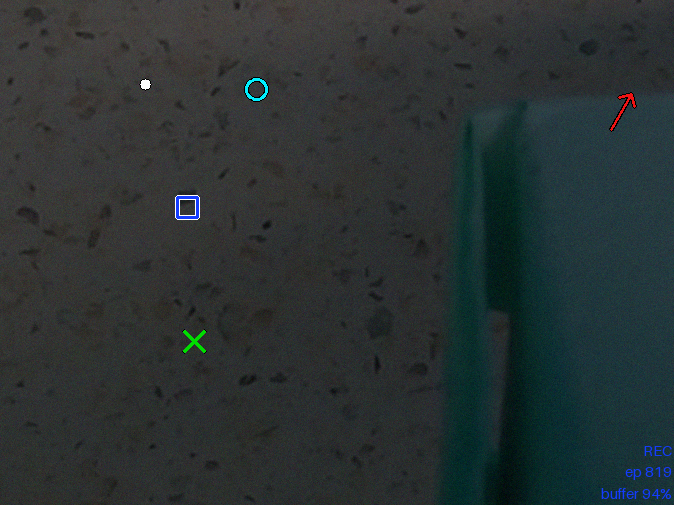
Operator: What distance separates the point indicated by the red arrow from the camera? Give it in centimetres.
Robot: 16.5 cm
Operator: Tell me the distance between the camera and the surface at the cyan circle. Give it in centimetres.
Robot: 17.2 cm
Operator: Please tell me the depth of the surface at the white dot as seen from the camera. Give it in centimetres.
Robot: 17.4 cm
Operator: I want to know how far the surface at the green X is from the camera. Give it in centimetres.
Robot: 15.6 cm
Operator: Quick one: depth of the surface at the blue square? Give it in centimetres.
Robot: 16.5 cm
